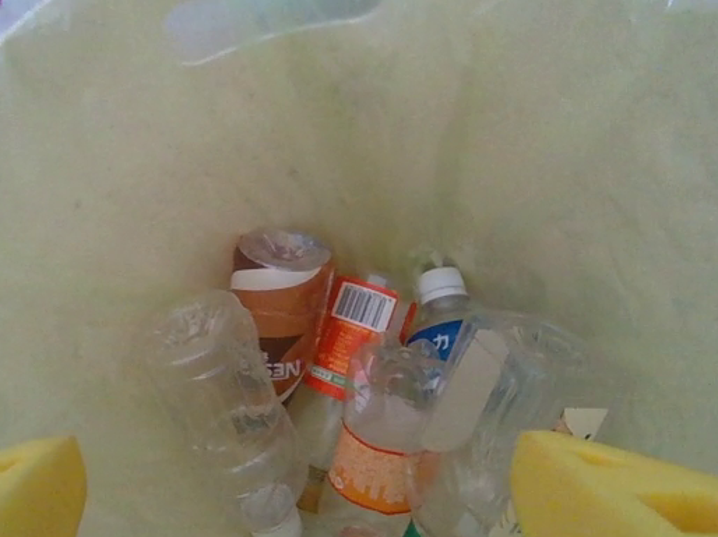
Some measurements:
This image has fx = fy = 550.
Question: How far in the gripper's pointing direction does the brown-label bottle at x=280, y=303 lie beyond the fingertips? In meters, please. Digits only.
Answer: 0.190

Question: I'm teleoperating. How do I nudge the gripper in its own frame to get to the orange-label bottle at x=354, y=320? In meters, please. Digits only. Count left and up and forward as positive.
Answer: (-0.040, -0.118, 0.226)

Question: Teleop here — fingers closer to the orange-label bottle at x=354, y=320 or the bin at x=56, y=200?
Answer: bin

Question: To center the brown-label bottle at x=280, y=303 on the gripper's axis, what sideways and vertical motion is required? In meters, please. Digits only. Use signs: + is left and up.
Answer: (0.006, -0.084)

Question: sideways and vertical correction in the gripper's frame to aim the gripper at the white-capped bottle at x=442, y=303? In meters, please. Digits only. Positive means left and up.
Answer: (-0.099, -0.115)

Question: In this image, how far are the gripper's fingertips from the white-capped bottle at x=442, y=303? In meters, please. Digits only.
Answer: 0.286

